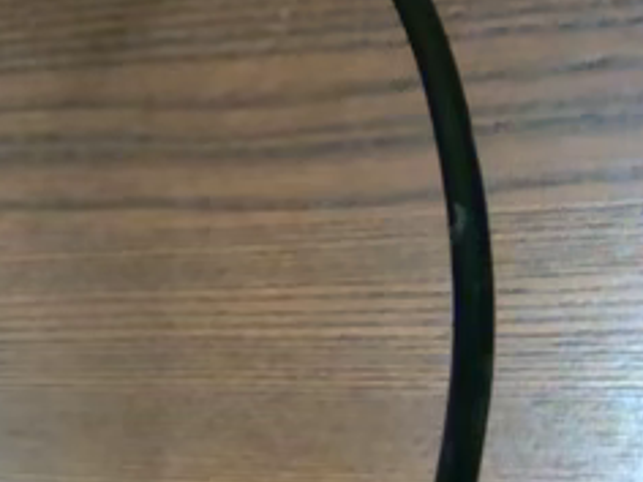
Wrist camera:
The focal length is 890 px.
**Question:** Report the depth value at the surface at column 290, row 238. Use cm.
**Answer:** 17.1

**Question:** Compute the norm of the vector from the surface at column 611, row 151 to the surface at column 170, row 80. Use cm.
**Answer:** 7.4

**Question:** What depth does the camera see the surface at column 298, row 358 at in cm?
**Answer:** 18.2

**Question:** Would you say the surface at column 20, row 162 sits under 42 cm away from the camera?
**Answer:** Yes

